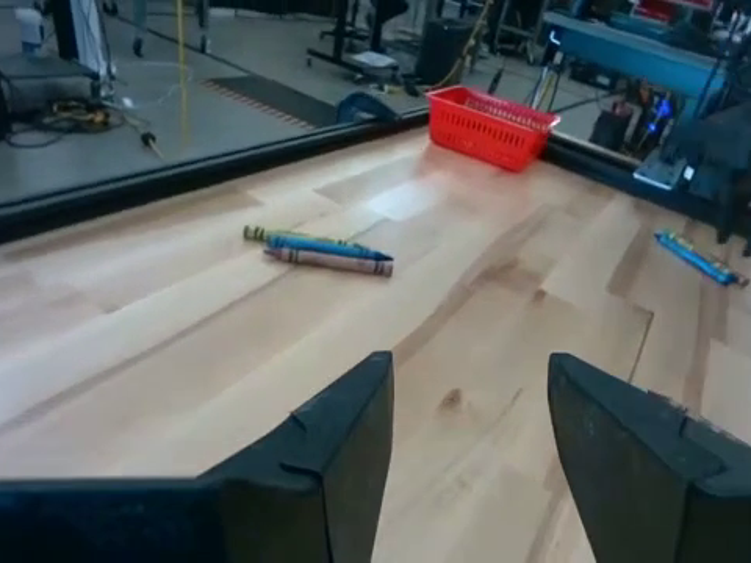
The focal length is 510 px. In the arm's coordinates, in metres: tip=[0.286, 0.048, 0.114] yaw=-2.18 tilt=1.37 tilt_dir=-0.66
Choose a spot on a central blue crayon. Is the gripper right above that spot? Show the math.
Central blue crayon: at (277, 241)
Going straight down, the gripper lands: below the image
Error right in the image ≈ -0.096 m
Error up in the image ≈ 0.245 m
Image right, in the arm's axes = (cos(yaw), sin(yaw)) = (cos(-2.18), sin(-2.18)) = (-0.572, -0.820)
Image up, in the arm's axes = (-sin(yaw), cos(yaw)) = (0.820, -0.572)
Move = error right × image right + error up × image up = -0.096 × (-0.572, -0.820) + 0.245 × (0.820, -0.572) = (0.256, -0.061) m
New position = tip + move = (0.286, 0.048) + (0.256, -0.061) = (0.542, -0.013) m
Length of the move = √(0.256² + (-0.061)²) = 0.263 m
Lined up (within 0.02 m)? 0.263 ≥ 0.02, so no
